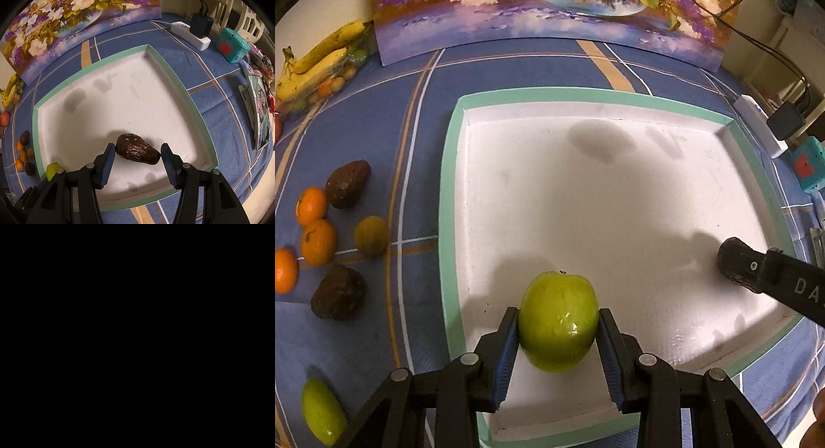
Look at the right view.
what is distance of the blue worktop @ [403, 131] to the camera
[inches] Return JSON. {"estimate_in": 7.1}
By how much does the camera's distance to pixel [748, 175] exceed its distance to pixel [620, 397] in inches? Return JSON. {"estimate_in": 5.5}
Any idea how far pixel [405, 260] is from the white tray @ [451, 194] in inches? Return JSON. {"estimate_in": 2.2}
how far away is the white tray @ [451, 194] from the camera in this shot
[inches] Return JSON. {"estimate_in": 5.3}
Which object has the greater depth, pixel [505, 108] or pixel [426, 299]? Return JSON. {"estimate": "pixel [505, 108]"}
How far off is pixel [677, 409] from whoever took this picture in inches? Return JSON. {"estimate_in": 1.7}
Let me know the depth of pixel [514, 395]. [inches] Return JSON. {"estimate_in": 4.4}
